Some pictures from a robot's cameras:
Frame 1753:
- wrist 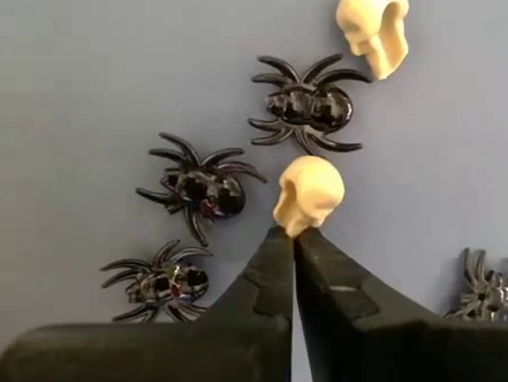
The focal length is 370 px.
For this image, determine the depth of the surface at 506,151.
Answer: 116 millimetres
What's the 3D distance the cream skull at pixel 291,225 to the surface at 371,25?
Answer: 53 millimetres
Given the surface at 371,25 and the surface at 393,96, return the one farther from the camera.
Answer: the surface at 393,96
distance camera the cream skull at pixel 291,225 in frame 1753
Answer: 102 millimetres
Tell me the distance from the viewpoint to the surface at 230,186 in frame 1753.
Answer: 102 millimetres
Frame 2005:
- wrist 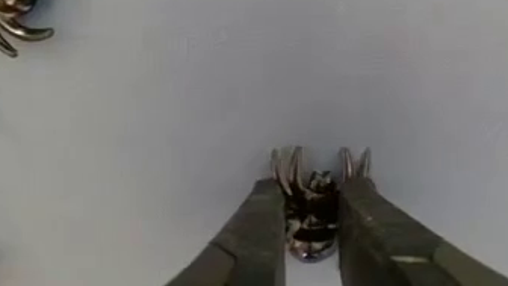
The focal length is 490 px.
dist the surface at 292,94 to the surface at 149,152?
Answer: 35 millimetres
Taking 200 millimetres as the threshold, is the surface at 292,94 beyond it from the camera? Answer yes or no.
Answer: no
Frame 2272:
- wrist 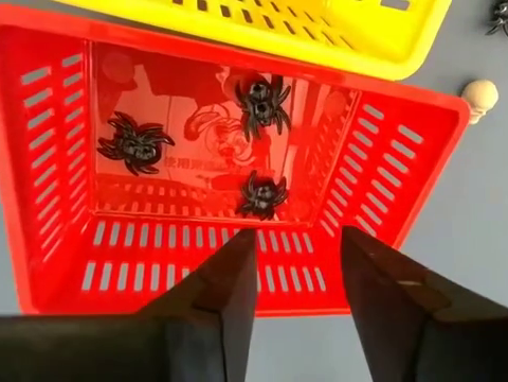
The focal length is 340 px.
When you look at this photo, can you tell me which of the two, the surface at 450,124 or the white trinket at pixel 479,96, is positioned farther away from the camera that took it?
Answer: the white trinket at pixel 479,96
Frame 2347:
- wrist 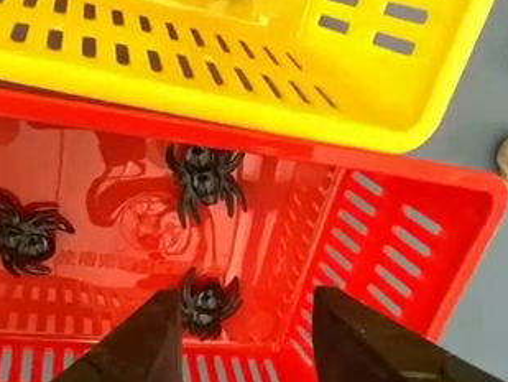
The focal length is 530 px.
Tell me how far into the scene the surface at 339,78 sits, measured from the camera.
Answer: 146 millimetres
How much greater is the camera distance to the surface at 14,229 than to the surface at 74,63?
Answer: 60 millimetres
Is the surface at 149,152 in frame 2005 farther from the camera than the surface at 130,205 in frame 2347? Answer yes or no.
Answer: no
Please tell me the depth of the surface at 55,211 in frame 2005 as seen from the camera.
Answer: 116 millimetres
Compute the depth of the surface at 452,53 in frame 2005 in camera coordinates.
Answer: 103 millimetres
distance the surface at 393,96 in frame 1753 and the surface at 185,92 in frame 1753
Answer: 60 millimetres
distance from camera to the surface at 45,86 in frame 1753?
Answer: 97 millimetres
